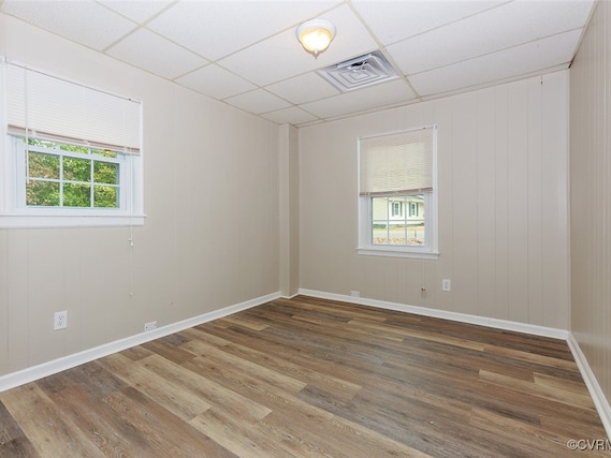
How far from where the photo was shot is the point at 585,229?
2.44 meters

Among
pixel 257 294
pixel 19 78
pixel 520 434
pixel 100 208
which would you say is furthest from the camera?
pixel 257 294

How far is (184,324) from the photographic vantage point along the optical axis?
10.8 feet

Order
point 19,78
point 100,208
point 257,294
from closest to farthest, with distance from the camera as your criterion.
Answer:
point 19,78 → point 100,208 → point 257,294

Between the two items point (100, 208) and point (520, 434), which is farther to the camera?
point (100, 208)

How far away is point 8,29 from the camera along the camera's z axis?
6.87ft

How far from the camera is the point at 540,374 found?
242 centimetres

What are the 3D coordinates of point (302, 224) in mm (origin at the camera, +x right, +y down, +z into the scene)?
(-57, -65, 4807)

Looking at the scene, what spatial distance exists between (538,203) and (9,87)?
449 cm

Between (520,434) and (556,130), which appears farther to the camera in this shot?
(556,130)

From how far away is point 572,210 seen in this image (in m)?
2.92

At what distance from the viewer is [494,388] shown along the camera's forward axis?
7.30 feet

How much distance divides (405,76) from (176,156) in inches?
94.1

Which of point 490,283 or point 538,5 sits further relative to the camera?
point 490,283

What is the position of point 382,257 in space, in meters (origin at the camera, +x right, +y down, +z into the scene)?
(0.98, 0.37, 4.15)

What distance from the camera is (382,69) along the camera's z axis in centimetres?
300

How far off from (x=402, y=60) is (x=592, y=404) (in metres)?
2.81

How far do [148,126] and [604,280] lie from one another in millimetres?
3603

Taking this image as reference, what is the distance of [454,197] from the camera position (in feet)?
12.1

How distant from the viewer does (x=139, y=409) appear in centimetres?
192

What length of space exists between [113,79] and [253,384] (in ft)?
8.98

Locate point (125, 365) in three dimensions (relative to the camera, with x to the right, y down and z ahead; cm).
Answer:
(-143, 108, 247)

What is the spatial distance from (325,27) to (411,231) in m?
2.56
